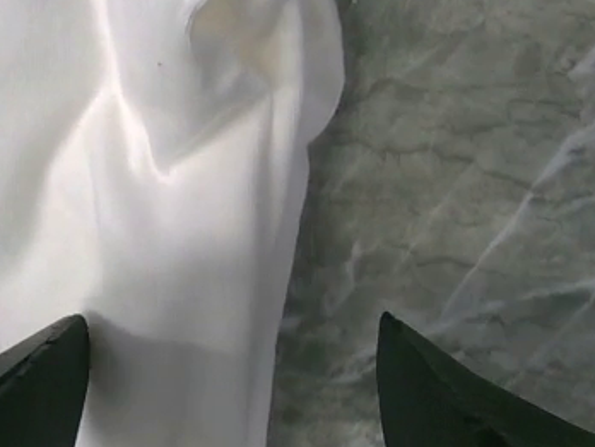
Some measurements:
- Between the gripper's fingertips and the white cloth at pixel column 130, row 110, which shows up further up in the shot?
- The white cloth at pixel column 130, row 110.
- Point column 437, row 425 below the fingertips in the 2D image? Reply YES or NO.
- YES.
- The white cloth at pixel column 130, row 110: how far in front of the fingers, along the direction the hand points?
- Approx. 2.5 centimetres.
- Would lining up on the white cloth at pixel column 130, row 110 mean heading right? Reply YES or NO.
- NO
